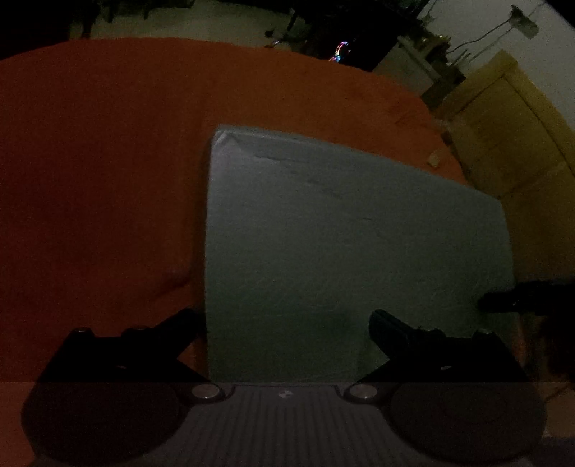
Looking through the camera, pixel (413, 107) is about 728mm away.
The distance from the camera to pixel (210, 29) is 1416mm.
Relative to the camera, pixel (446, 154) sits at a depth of 684mm.
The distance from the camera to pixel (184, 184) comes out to 314mm.
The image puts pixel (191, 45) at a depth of 445mm.
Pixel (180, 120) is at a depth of 351mm.
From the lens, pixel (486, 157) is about 747mm away.
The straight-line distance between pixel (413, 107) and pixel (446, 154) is 198mm.
